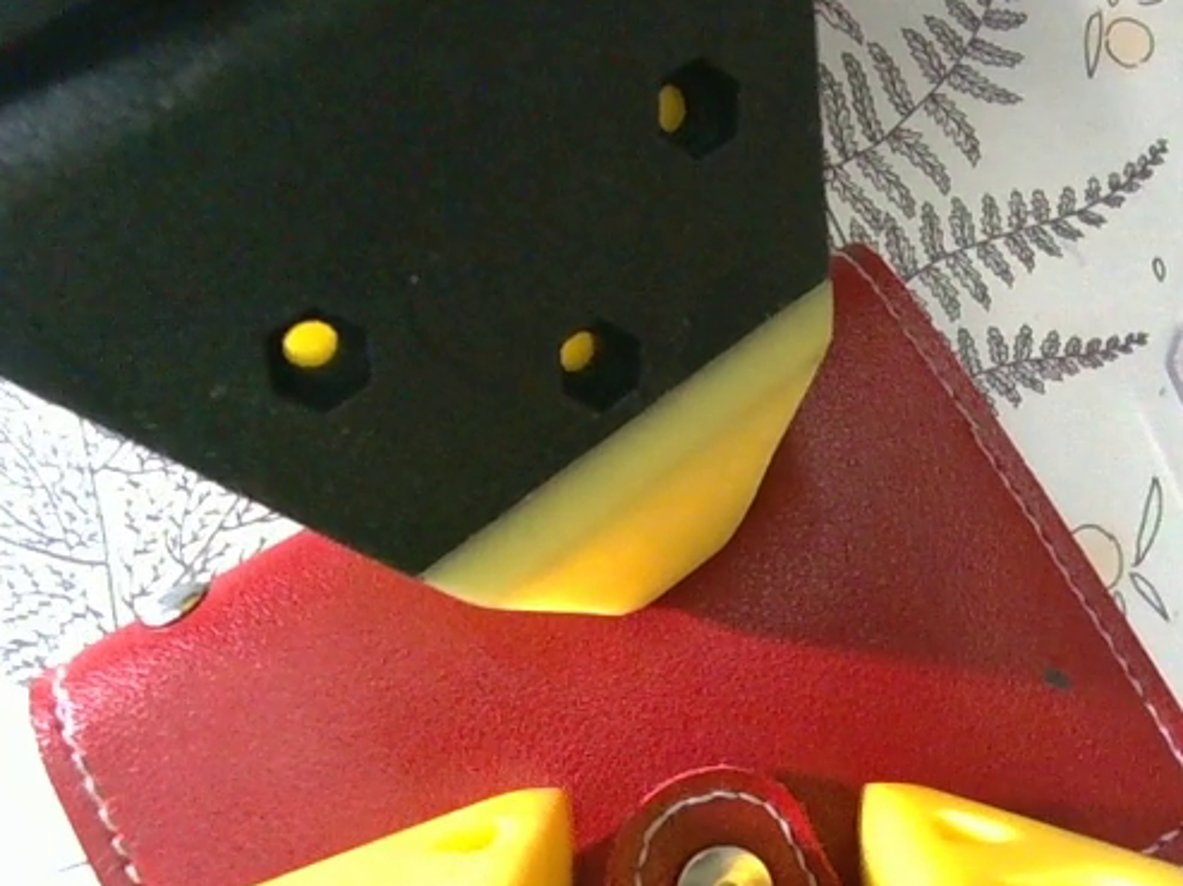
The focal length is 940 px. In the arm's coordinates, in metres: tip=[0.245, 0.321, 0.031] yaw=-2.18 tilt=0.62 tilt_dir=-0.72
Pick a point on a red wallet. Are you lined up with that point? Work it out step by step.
Red wallet: pixel (904, 619)
Where the gripper would land if lowered straight down: (718, 832)
Gap right in the picture ≈ 0.020 m
Gap up in the picture ≈ 0.020 m
Picture right, in the arm's axes = (cos(yaw), sin(yaw)) = (cos(-2.18), sin(-2.18)) = (-0.572, -0.820)
Picture up, in the arm's axes = (-sin(yaw), cos(yaw)) = (0.820, -0.572)
Move = gap right × picture right + gap up × picture up = 0.020 × (-0.572, -0.820) + 0.020 × (0.820, -0.572) = (0.005, -0.028) m
Target = tip + move = (0.245, 0.321) + (0.005, -0.028) = (0.250, 0.293) m
Distance to move = √(0.005² + (-0.028)²) = 0.028 m
Lined up (within 0.02 m)? 0.028 ≥ 0.02, so no
